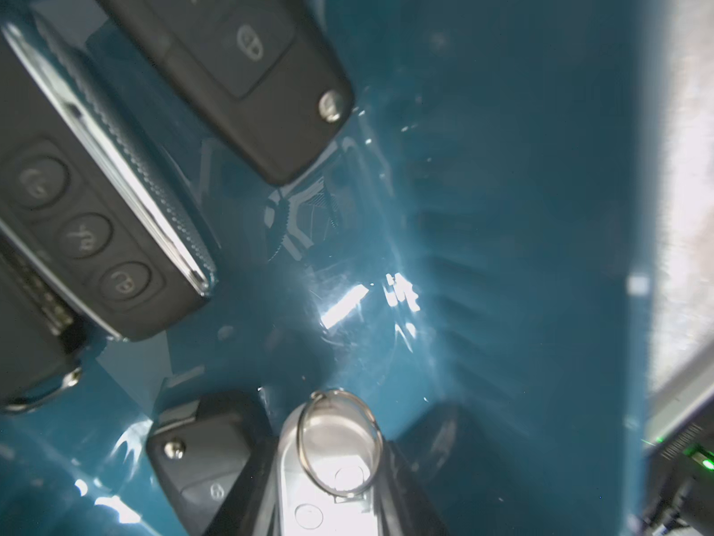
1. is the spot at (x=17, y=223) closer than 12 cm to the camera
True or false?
True
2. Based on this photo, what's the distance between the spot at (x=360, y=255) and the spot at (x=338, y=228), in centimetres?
Roughly 1.2 cm.
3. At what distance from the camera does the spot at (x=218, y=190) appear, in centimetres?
Maybe 8.3 cm.
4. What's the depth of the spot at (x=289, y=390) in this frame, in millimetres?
Around 110 mm.
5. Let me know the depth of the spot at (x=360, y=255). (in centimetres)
10.4 cm or so.
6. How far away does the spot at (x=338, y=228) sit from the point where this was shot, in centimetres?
Roughly 9.8 cm from the viewpoint.
